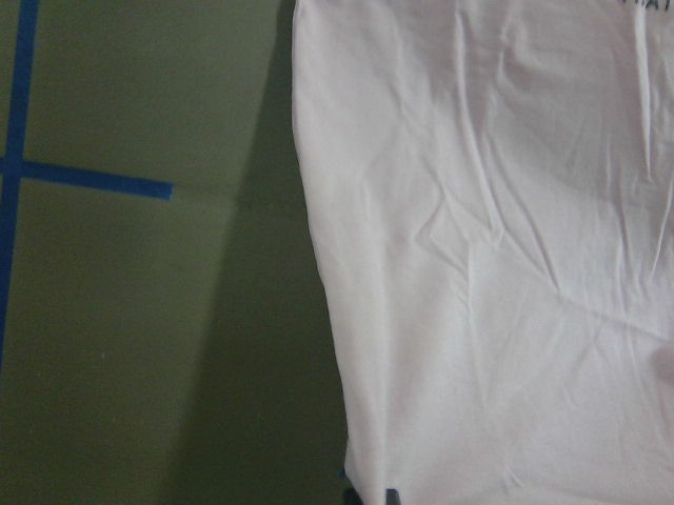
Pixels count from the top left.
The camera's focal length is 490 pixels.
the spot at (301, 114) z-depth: 0.27 m
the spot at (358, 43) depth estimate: 0.28 m
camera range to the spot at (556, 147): 0.29 m
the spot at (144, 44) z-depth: 0.28 m
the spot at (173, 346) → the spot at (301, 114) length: 0.16 m
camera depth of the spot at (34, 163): 0.28 m
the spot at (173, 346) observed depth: 0.29 m
